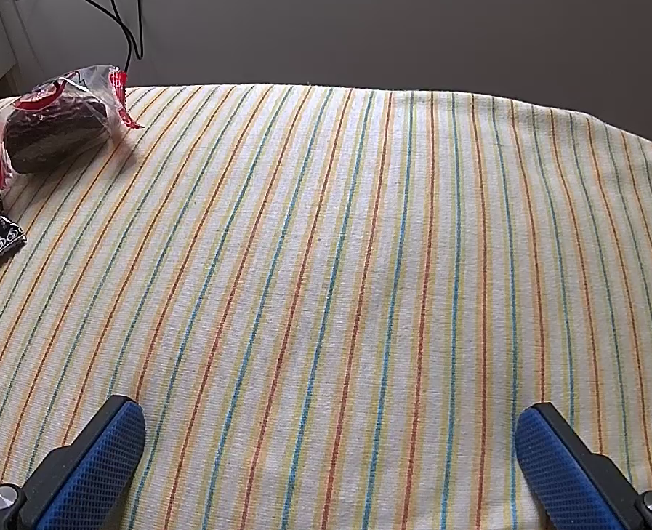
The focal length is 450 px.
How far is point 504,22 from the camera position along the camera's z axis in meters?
0.413

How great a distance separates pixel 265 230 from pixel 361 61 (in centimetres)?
41.3

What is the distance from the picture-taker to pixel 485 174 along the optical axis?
15.8 cm

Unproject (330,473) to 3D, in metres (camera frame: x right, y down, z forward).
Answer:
(0.001, 0.049, 0.098)

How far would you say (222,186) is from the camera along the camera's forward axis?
0.513ft

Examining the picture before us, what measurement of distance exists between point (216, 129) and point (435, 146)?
8.9 centimetres

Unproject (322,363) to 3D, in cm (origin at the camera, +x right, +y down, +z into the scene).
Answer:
(-0.1, 2.6, 11.6)

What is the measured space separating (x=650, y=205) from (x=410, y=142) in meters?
0.105

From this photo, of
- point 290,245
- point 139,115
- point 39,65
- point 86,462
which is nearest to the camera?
point 86,462

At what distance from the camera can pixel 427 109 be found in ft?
0.599

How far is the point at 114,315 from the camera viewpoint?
12.6cm

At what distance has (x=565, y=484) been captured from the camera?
78 mm

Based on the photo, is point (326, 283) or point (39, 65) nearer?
point (326, 283)

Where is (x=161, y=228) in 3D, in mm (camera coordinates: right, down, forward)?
(-56, -13, 146)

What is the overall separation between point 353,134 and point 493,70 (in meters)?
0.385

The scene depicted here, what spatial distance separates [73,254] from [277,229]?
7.4 centimetres

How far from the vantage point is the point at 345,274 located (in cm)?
13.3

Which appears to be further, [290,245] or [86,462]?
[290,245]

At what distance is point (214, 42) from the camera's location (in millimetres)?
488

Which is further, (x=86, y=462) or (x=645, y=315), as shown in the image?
(x=645, y=315)

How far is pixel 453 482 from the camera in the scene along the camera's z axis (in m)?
0.096

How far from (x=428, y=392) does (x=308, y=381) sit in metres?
0.031

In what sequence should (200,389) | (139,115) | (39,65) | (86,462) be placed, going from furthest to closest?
(39,65) > (139,115) > (200,389) > (86,462)
